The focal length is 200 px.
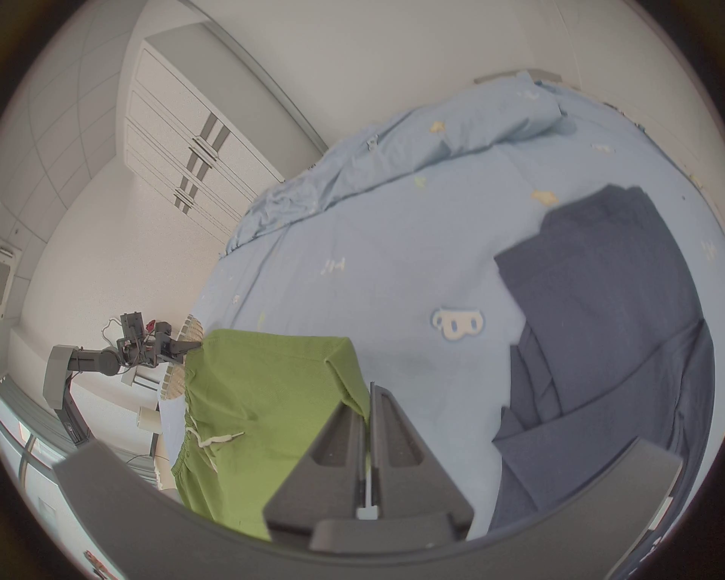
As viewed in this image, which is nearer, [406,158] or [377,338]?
[377,338]

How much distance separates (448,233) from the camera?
0.24 meters

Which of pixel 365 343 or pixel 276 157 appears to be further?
pixel 276 157

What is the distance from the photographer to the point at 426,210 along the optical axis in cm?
28.8

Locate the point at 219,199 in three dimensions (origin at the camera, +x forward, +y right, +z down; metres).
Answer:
(1.353, -1.212, -0.779)

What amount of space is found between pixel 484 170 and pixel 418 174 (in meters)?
0.14

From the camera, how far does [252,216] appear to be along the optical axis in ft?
2.54

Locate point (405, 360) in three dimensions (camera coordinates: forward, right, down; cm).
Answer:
(18.9, 4.5, 7.0)

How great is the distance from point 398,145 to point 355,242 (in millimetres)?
261

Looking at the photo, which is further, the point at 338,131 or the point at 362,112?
the point at 338,131

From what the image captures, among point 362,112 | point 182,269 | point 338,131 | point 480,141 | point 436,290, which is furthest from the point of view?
point 182,269

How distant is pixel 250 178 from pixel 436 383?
1540 mm

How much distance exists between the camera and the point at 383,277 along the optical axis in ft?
0.86

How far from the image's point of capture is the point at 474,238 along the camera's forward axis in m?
0.21

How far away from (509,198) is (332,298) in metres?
0.29

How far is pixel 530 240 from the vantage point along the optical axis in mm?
163

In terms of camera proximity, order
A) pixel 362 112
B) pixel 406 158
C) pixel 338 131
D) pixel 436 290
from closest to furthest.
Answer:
pixel 436 290 → pixel 406 158 → pixel 362 112 → pixel 338 131

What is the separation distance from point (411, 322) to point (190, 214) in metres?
2.50

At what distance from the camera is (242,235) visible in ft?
2.76

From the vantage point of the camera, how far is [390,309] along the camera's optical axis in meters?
0.23

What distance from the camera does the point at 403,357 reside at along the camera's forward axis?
192 mm

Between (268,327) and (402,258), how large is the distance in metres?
0.28

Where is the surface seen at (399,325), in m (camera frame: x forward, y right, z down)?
(0.213, 0.043, 0.039)
